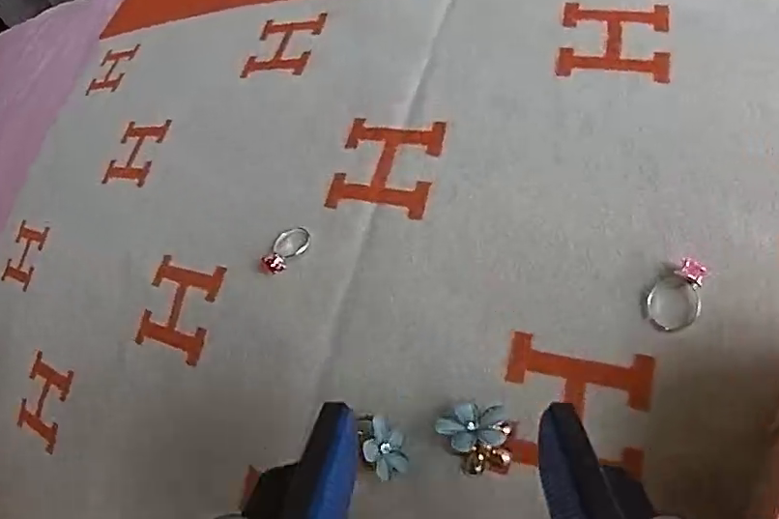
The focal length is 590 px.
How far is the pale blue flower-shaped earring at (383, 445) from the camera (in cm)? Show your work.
True size ≈ 2.1 cm
Opposite edges: (378, 415), (389, 479)
Size in the image = √((389 - 378)² + (479 - 415)²) = 65 px
Depth = focal length · true size / size in the image = 590 · 2.1 / 65 = 19.1 cm
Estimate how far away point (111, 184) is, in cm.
30.4
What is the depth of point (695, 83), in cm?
20.2
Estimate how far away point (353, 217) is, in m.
0.229
